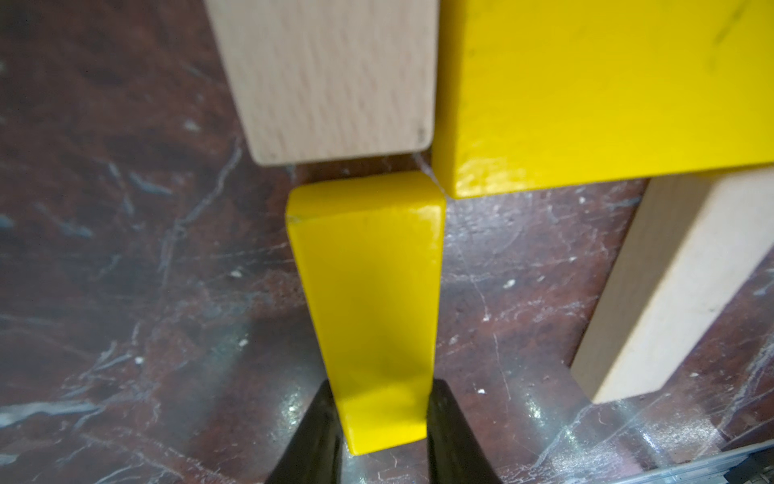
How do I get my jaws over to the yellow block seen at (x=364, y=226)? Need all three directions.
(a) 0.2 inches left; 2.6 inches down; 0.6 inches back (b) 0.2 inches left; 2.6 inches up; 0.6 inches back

(b)

